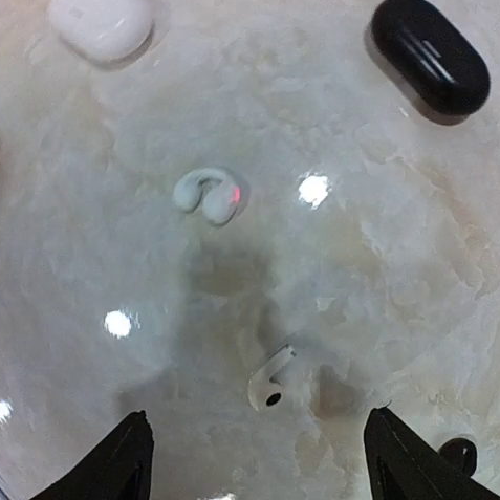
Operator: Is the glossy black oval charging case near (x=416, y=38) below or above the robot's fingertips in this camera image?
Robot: above
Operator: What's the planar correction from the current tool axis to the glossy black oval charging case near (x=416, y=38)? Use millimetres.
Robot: 71 to the right / 117 up
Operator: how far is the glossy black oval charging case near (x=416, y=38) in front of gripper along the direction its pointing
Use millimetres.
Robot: 92
